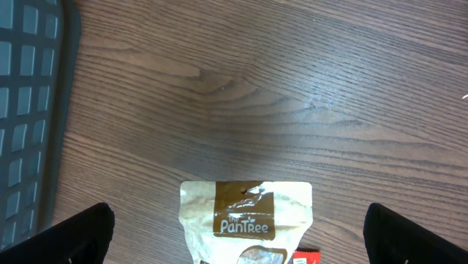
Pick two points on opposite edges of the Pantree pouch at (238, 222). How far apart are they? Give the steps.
Real size ≈ 15.3 cm
Edge pixels: (181, 222), (311, 222)
Size in pixels = 311 − 181 = 130 px
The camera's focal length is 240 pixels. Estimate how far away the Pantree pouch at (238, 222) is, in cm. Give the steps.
Distance = focal length × real size / size in pixels = 240 × 15.3 / 130 = 28.2 cm
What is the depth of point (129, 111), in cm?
28.5
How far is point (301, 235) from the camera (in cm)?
27.7
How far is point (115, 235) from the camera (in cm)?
31.9
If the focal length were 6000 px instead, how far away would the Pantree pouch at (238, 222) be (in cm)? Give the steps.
Distance = focal length × real size / size in pixels = 6000 × 15.3 / 130 = 706.2 cm
